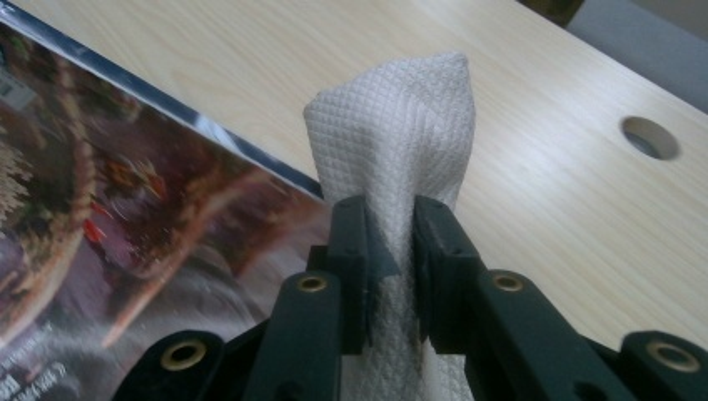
Q: What's the depth of the cloth at (401, 142) in this frame?
Options: 54 millimetres | 29 millimetres | 98 millimetres | 16 millimetres
A: 98 millimetres
Q: What's the z-distance of pixel (434, 324) from the camera?
Options: 78 millimetres | 38 millimetres
A: 78 millimetres
Q: Check whether the distance from the camera to pixel (284, 72) exceeds 120 millimetres.
Options: No | Yes
A: Yes
